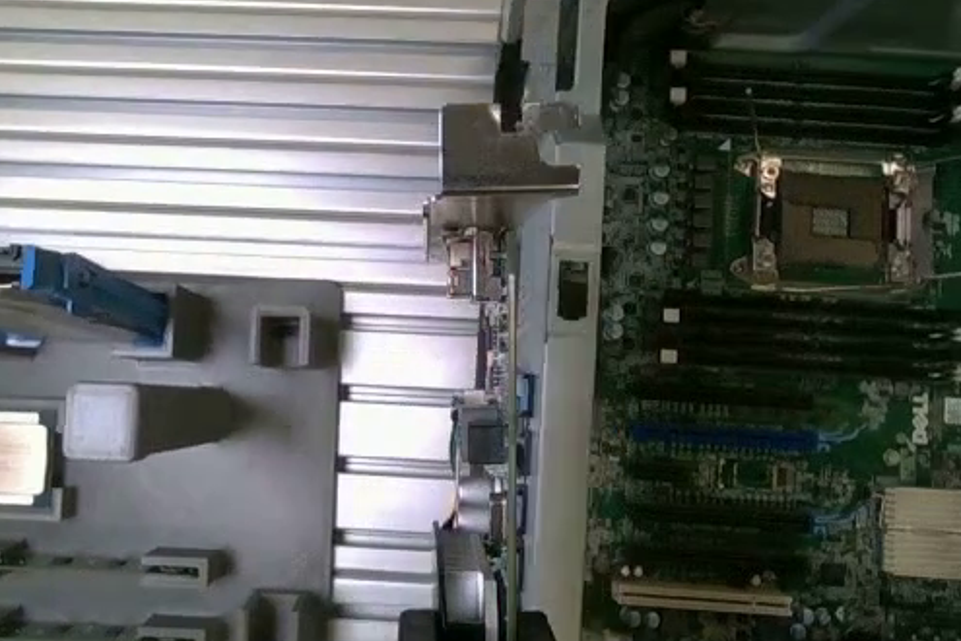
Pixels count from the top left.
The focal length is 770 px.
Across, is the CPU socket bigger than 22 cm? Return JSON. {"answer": false}
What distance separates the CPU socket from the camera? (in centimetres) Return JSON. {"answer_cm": 40.0}
